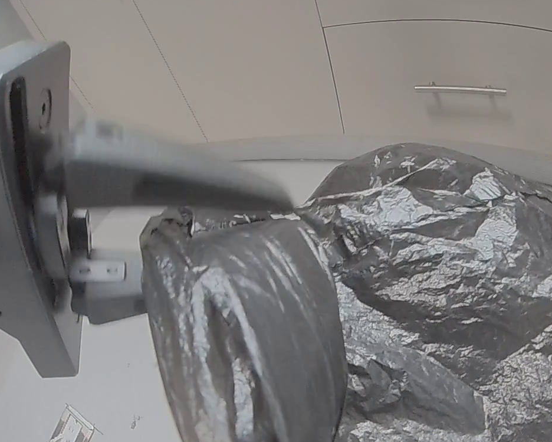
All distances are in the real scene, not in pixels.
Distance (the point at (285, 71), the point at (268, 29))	87 mm
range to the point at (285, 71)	611 mm
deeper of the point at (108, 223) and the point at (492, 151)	the point at (108, 223)
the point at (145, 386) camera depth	489 mm
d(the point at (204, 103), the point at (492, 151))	644 mm
